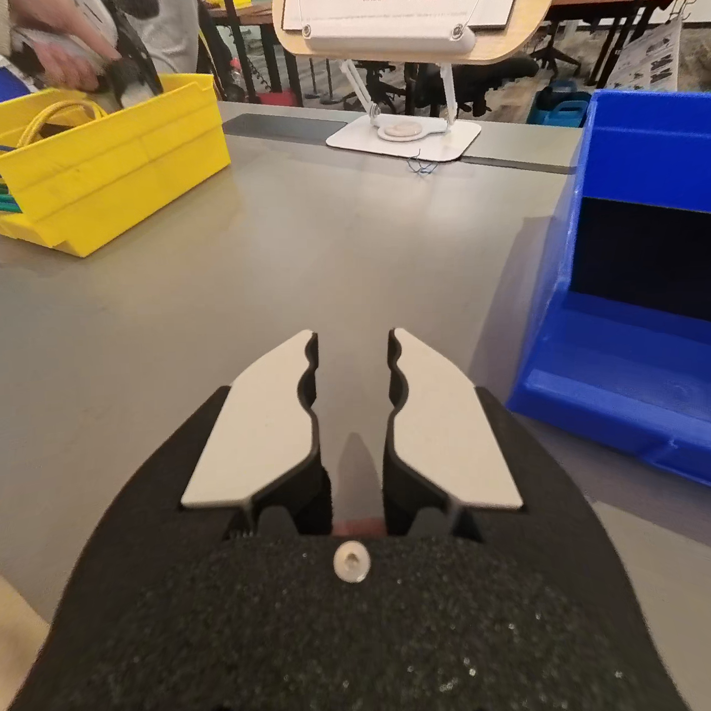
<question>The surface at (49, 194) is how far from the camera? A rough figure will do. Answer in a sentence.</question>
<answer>Relative to the camera, the surface at (49, 194) sits at a depth of 0.29 m.</answer>
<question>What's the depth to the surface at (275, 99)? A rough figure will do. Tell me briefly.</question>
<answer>The surface at (275, 99) sits 2.25 m from the camera.</answer>
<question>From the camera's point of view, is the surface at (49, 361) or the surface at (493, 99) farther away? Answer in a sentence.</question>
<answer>Ranking the surface at (493, 99) and the surface at (49, 361) by depth, the farther comes out as the surface at (493, 99).</answer>
